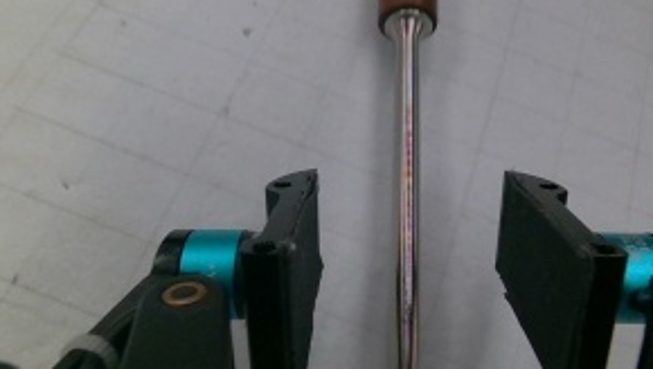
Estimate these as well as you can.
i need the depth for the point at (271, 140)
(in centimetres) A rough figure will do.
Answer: 14 centimetres
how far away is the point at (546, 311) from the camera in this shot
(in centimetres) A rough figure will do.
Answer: 8 centimetres
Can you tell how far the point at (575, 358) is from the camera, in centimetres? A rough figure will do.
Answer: 7 centimetres
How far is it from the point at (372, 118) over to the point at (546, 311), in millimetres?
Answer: 79 millimetres
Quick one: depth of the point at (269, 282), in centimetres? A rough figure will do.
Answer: 7 centimetres
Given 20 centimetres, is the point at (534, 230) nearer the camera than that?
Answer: Yes
